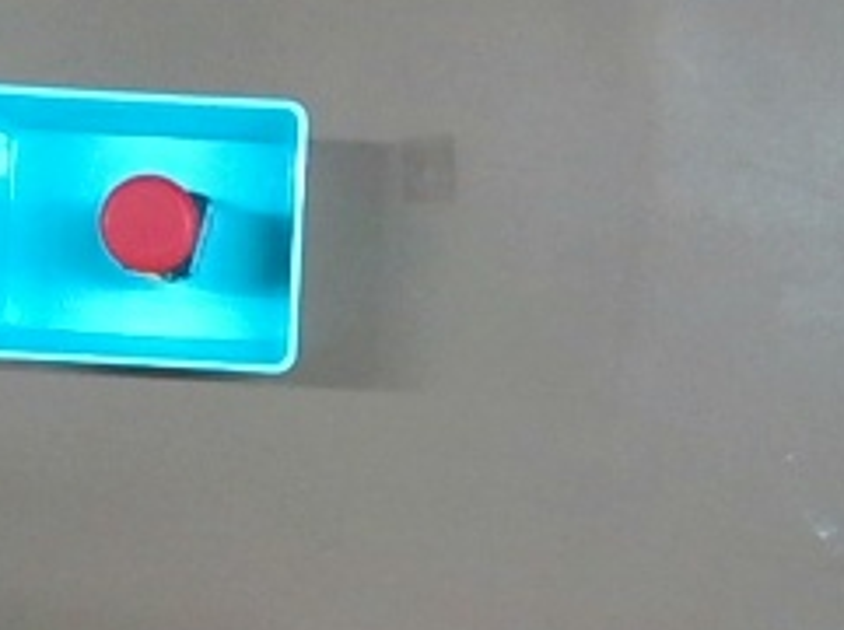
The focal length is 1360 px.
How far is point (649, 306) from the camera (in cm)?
61.3
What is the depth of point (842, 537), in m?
0.621
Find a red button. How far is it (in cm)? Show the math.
Pixel: (155, 218)
Endpoints: (99, 225), (201, 225)
Span in pixels = 201 − 99 = 102 px
Actual span ≈ 3.9 cm
Distance from the camera = focal length × actual span ÷ span in pixels = 1360 × 3.9 ÷ 102 = 52.0 cm
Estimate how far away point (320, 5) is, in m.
0.603
